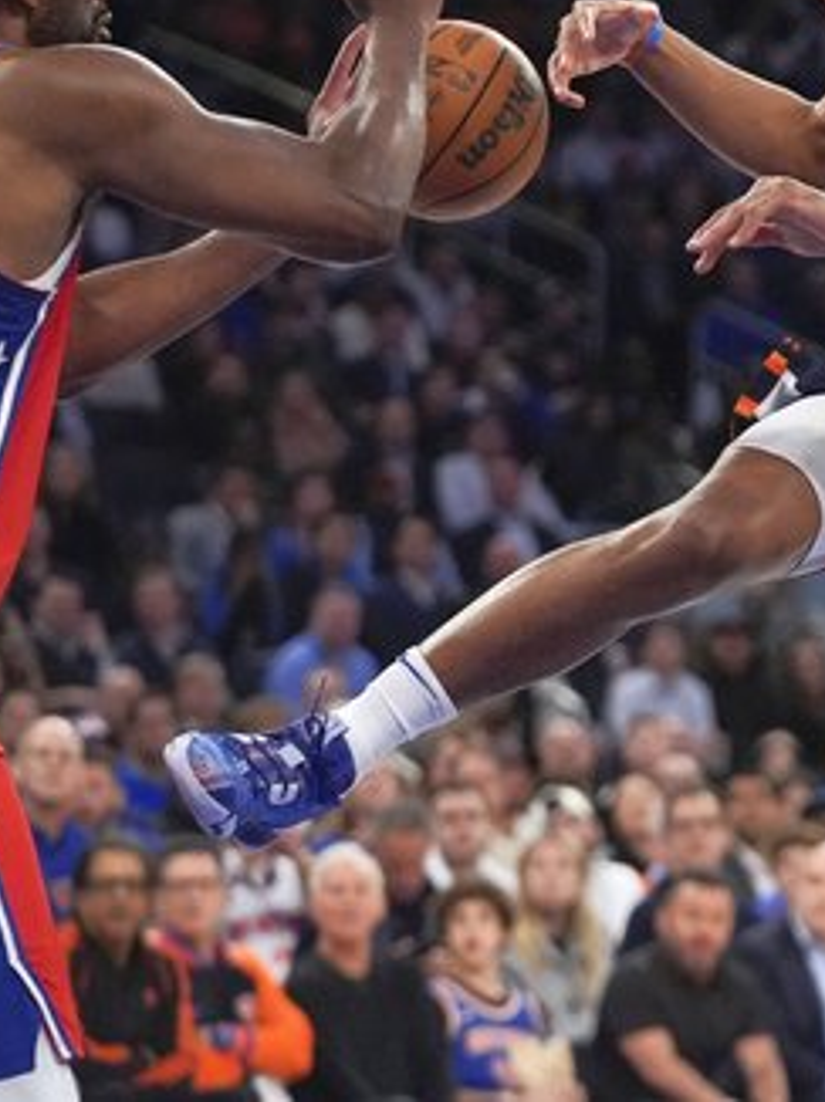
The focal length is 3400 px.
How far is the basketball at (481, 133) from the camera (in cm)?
582.0
